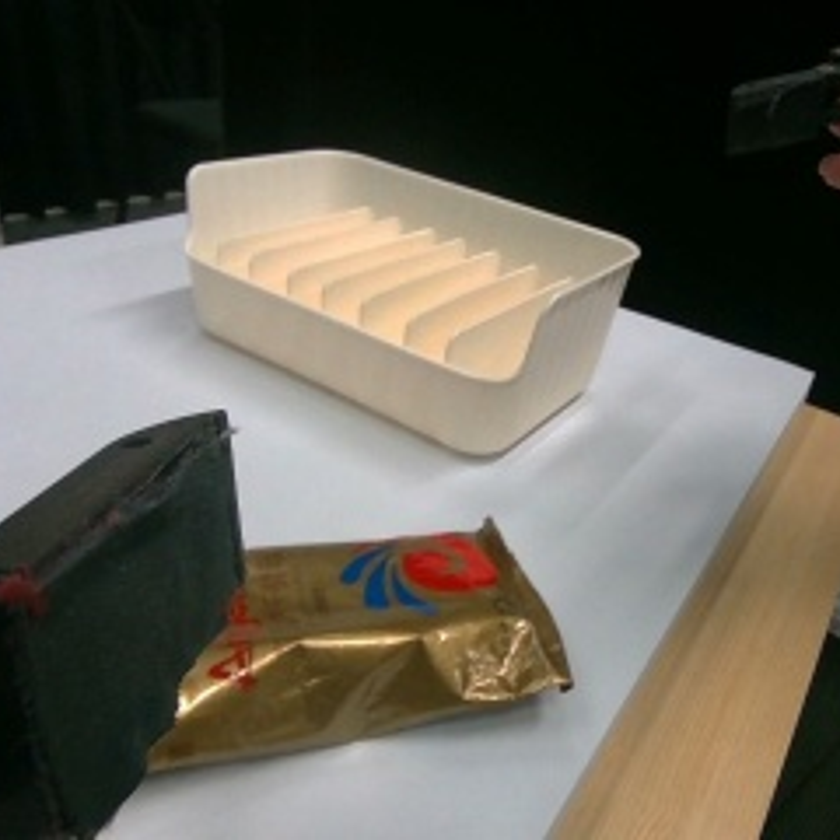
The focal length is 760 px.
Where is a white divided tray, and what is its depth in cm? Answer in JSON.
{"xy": [418, 285], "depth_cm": 40.9}
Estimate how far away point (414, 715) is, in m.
0.237
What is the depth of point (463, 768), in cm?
23.6
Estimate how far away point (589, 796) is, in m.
0.255
